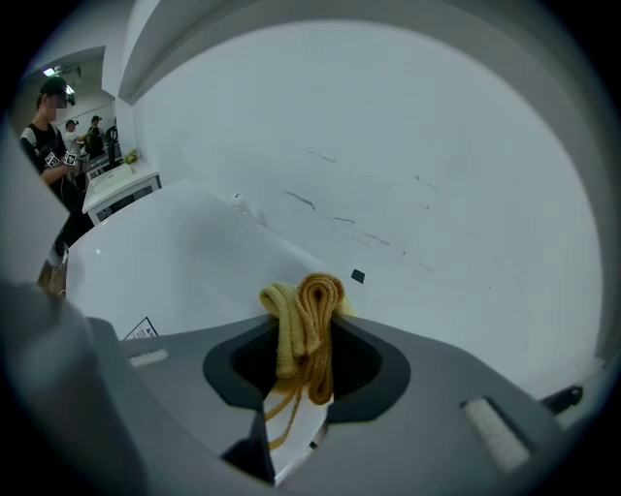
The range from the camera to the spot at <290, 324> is 8.2 cm.
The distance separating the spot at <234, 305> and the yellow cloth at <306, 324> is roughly 8.1 cm.
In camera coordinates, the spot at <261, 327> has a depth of 7.5 cm.
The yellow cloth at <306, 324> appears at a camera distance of 8.3 cm.
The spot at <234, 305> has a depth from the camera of 12.3 cm.
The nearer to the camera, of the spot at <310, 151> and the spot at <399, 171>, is the spot at <399, 171>.
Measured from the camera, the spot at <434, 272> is 24.3 cm away.
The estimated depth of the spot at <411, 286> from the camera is 28.2 cm.
